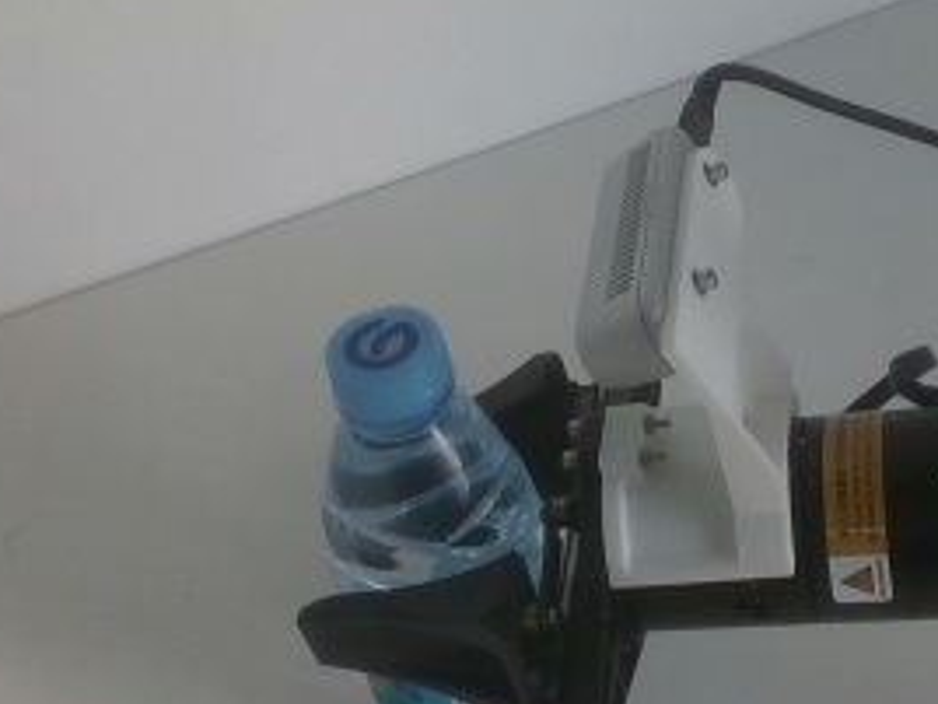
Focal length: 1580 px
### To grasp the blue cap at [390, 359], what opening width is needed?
around 1.1 inches

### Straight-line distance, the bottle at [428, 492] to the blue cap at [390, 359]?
around 1.5 inches

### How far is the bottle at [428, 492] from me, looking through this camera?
around 16.3 inches

